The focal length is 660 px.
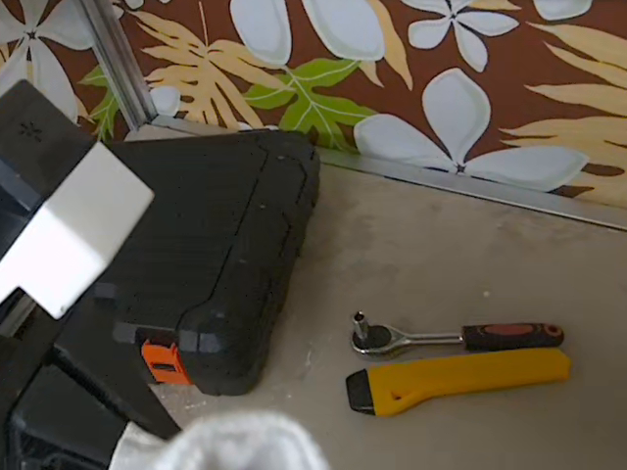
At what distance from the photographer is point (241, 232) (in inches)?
24.51

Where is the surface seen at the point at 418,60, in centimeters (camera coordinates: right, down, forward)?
(9.1, -15.8, 68.4)

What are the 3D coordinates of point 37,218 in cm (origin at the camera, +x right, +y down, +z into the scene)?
(-6.3, -0.3, 14.1)

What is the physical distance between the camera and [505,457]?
1.741ft

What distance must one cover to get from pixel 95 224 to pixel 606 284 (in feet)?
1.750

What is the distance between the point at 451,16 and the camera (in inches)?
24.90

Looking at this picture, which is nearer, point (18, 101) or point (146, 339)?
point (18, 101)

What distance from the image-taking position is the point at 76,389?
0.203 meters

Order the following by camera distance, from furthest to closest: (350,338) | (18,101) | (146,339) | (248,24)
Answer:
(248,24)
(350,338)
(146,339)
(18,101)

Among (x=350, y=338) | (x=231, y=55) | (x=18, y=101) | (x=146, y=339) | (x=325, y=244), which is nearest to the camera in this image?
(x=18, y=101)

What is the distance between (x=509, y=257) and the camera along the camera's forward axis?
0.648 meters

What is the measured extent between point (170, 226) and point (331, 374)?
0.198 meters

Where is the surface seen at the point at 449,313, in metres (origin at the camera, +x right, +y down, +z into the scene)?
(0.102, 0.060, 0.620)

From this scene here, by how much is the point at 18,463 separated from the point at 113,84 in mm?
817

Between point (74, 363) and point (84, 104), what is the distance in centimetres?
77.8

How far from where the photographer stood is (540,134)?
679 millimetres

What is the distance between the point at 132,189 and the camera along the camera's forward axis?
0.528ft

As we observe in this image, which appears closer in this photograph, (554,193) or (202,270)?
(202,270)

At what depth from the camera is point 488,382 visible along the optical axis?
560 mm

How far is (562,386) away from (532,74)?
242mm

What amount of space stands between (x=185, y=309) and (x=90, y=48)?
0.493 m

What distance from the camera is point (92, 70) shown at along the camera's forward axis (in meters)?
0.908
